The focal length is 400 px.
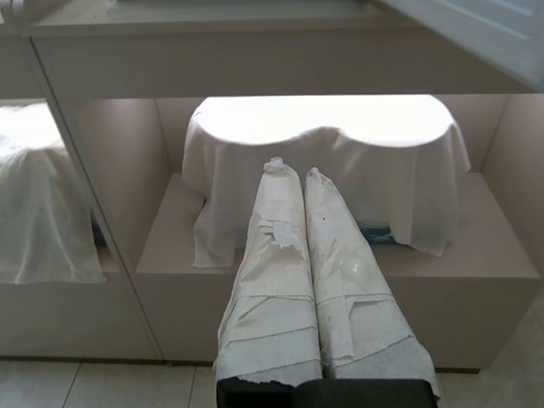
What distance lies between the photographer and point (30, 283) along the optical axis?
868mm

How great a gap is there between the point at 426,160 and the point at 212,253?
18.06 inches

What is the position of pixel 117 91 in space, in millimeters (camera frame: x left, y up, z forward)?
(217, 157, 567)

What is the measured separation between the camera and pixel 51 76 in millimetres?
556

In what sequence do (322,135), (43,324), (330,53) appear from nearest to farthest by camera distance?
(330,53) → (322,135) → (43,324)

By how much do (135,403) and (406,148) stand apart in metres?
0.91

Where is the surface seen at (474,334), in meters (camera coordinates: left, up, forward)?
(-0.471, -0.306, 0.942)

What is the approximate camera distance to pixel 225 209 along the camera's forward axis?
814 mm

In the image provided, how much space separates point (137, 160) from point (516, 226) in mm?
834

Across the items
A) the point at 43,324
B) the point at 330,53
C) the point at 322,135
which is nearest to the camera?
the point at 330,53

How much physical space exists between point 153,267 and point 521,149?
82.1cm

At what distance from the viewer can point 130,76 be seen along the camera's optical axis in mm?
550

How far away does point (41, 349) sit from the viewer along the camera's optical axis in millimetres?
1068

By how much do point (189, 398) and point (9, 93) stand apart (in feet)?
2.71

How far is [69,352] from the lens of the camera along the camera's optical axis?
1072 mm

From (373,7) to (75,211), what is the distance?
0.68m

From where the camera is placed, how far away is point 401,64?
52.4cm

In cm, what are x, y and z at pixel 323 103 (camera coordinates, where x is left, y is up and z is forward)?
(-10.0, 19.6, 79.7)

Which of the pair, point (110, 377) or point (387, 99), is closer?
point (387, 99)

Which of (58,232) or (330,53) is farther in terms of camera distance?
(58,232)

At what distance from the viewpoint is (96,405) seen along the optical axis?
103.1 centimetres

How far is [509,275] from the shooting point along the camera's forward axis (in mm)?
813
